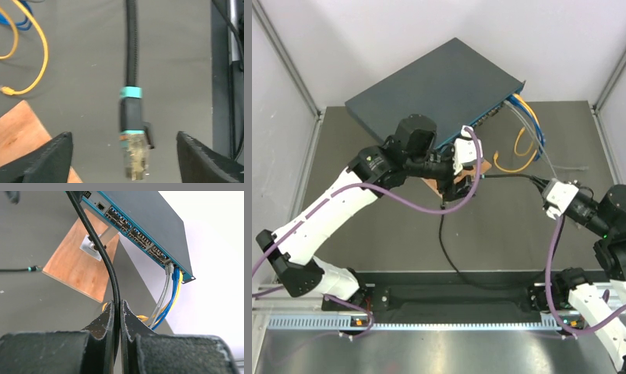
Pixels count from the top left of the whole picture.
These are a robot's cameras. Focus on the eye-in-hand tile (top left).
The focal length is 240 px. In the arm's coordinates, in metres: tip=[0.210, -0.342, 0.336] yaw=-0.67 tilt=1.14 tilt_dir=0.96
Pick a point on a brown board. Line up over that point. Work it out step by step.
Brown board: at (1, 143)
Going straight down, the gripper lands at: (150, 161)
Offset right in the picture ≈ -0.294 m
Offset up in the picture ≈ 0.035 m
Picture right, in the arm's axes = (cos(yaw), sin(yaw)) = (cos(-0.67), sin(-0.67)) = (0.784, -0.621)
Picture up, in the arm's axes = (-sin(yaw), cos(yaw)) = (0.621, 0.784)
Move = offset right · picture right + offset up · picture up = -0.294 · (0.784, -0.621) + 0.035 · (0.621, 0.784) = (-0.209, 0.210) m
Target = tip + move = (0.210, -0.342) + (-0.209, 0.210) = (0.001, -0.132) m
Length of the move = √((-0.209)² + 0.210²) = 0.296 m
Lined up already (within 0.02 m)? 0.296 ≥ 0.02, so no
